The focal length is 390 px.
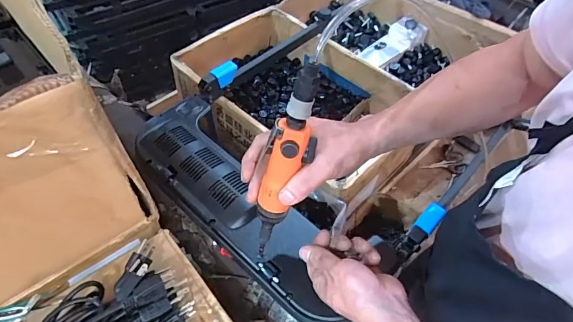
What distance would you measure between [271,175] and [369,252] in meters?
0.165

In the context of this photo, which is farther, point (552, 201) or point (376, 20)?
point (376, 20)

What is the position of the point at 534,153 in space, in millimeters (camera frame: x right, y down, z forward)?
(219, -7, 345)

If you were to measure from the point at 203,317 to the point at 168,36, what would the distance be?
57.17 inches

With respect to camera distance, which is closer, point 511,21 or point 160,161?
point 160,161

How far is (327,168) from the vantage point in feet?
1.410

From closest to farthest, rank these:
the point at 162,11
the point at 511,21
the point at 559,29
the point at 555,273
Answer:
the point at 555,273 → the point at 559,29 → the point at 511,21 → the point at 162,11

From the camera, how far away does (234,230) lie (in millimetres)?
576

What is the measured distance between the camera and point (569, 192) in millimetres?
303

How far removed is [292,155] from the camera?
0.412 meters

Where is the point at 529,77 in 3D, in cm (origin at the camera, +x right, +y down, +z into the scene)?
(28.6, -9.8, 45.9)

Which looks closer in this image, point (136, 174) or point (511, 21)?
point (136, 174)

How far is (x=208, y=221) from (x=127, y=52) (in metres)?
1.311

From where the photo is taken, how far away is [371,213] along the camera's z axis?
0.879 m

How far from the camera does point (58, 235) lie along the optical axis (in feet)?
1.491

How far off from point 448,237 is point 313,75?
0.226 meters

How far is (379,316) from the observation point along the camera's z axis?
0.419m

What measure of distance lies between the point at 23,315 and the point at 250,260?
27.9 centimetres

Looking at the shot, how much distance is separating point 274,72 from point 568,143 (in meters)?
0.812

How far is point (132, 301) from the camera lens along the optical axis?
0.450 metres

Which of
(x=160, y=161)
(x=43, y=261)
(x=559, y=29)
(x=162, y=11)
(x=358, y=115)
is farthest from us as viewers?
(x=162, y=11)

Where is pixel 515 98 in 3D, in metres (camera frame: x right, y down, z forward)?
(0.277, -0.075, 0.472)

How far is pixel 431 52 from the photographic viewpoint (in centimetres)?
112.8
